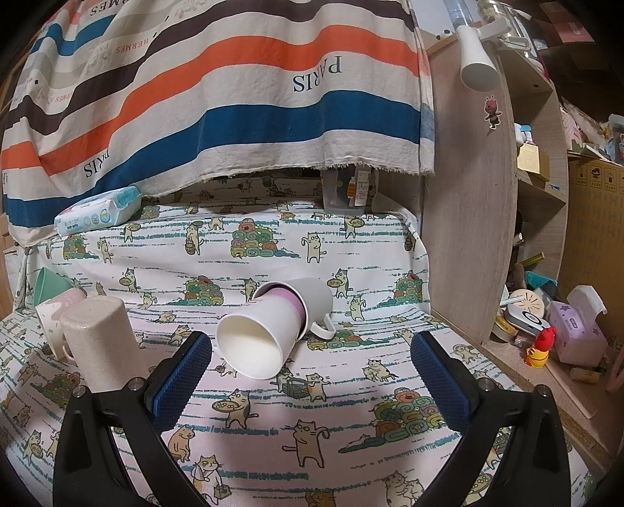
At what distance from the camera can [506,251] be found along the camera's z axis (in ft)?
0.762

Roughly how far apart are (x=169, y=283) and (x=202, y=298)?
6.9cm

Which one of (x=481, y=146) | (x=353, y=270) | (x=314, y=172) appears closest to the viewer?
(x=481, y=146)

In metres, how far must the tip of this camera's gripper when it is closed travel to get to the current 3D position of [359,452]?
0.123

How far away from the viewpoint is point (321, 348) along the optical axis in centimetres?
29.5

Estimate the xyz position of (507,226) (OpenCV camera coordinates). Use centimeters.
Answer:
(24.7, -4.7, 22.6)

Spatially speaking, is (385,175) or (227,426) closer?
(227,426)

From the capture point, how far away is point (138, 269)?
35.0 centimetres

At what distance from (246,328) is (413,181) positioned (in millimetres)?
390

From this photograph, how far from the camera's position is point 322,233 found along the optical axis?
0.392 meters

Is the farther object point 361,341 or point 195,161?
point 195,161

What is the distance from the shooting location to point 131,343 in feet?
0.565

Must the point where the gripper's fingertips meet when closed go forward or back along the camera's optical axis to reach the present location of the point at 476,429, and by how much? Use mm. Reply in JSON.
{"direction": "back", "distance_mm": 86}

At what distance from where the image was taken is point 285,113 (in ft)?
1.135

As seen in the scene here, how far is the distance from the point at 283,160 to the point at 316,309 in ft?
0.813

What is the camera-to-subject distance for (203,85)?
0.918ft

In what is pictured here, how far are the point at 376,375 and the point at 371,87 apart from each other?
15.27 inches

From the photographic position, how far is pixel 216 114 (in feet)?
0.940

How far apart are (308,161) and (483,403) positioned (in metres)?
0.399

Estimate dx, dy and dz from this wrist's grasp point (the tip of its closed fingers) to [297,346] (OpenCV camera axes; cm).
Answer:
(-2.0, 7.1, 16.7)

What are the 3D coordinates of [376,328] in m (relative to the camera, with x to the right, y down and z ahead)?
(0.096, 0.099, 0.342)

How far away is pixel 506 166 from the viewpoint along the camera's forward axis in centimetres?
21.0

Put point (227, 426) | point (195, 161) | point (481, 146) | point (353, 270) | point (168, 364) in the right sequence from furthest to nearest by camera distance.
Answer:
point (353, 270), point (195, 161), point (481, 146), point (227, 426), point (168, 364)

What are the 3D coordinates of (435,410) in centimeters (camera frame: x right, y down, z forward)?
(12.1, 14.4, 17.9)

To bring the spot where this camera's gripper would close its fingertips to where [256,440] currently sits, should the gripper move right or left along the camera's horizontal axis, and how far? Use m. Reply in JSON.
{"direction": "left", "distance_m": 0.047}

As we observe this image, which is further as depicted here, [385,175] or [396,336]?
[385,175]

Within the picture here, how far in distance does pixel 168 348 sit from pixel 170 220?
0.208 metres
